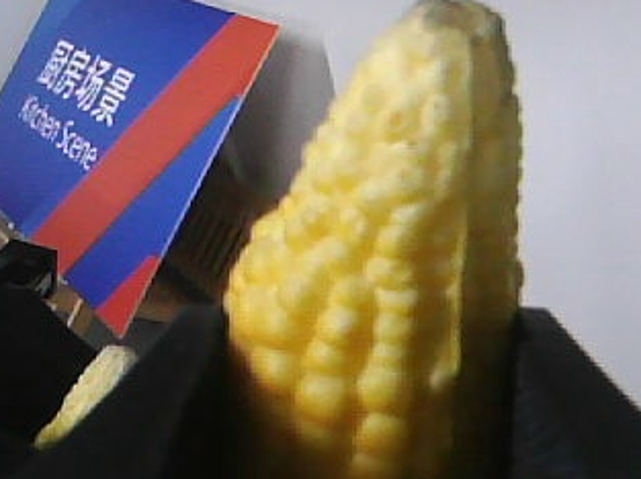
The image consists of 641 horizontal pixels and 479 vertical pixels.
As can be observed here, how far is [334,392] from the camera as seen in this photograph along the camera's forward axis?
0.103m

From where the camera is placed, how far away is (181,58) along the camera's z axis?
3.156 ft

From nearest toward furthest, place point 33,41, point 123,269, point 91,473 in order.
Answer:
point 91,473 → point 123,269 → point 33,41

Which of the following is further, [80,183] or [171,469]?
[80,183]

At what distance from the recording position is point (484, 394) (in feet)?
0.354

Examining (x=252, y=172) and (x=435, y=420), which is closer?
(x=435, y=420)

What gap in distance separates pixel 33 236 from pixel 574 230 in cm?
58.3

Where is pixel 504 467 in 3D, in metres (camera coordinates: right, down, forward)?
(0.020, 0.024, 0.110)

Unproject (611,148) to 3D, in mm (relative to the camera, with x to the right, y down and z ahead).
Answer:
(191, -60, 658)

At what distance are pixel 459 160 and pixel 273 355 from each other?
2.8 cm

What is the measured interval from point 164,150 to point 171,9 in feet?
0.594

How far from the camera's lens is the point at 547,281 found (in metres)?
0.802

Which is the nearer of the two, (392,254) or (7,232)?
(392,254)

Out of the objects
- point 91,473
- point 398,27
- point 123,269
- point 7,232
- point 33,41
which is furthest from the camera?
point 33,41

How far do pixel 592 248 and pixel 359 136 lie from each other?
659mm

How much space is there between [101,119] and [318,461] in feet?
3.227

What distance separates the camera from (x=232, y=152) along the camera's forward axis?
116.0 cm

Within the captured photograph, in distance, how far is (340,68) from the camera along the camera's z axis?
0.885 m

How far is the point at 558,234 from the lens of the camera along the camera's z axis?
0.758 m

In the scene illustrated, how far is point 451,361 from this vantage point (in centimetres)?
10.5

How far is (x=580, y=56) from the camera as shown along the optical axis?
63.4cm

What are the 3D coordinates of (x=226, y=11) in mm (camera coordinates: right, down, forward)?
(-88, -212, 928)
